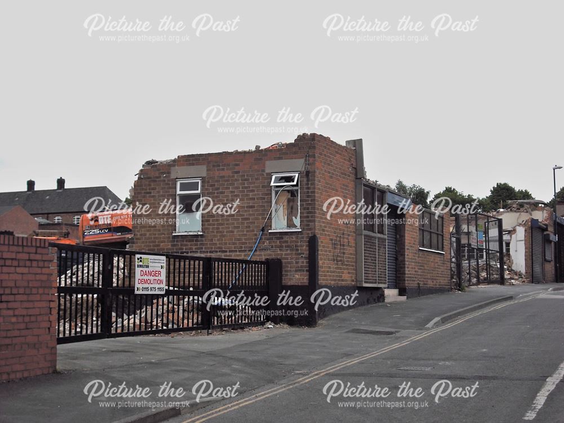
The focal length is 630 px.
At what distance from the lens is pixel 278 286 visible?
702 inches

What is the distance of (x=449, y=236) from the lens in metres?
28.9

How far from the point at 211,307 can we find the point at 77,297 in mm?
5202

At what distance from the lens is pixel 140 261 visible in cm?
1287

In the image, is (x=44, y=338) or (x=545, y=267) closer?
(x=44, y=338)

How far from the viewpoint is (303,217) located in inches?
719

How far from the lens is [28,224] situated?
78.4 m

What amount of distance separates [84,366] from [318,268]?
29.1 feet

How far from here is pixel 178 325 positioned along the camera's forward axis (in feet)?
48.3

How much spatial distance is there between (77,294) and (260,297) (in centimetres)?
736

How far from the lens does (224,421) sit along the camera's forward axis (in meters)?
7.45

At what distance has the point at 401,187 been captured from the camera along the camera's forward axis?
217 feet

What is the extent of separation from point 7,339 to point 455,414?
19.8 ft

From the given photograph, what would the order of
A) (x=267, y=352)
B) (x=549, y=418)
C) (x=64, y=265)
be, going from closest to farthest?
(x=549, y=418) → (x=64, y=265) → (x=267, y=352)

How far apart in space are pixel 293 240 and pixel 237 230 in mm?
1862

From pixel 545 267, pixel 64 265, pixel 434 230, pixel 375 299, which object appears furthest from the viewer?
pixel 545 267

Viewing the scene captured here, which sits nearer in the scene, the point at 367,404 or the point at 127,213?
the point at 367,404

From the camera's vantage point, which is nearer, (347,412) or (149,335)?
(347,412)

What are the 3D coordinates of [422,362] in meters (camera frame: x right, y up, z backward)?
(2.49, -2.67, -11.20)

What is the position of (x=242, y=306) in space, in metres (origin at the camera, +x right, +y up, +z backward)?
(-1.04, -2.52, -16.70)

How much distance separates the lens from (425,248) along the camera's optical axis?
2603cm

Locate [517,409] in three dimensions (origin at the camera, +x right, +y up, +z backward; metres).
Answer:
(2.80, -2.34, -7.52)

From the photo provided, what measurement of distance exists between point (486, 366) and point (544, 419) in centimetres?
358
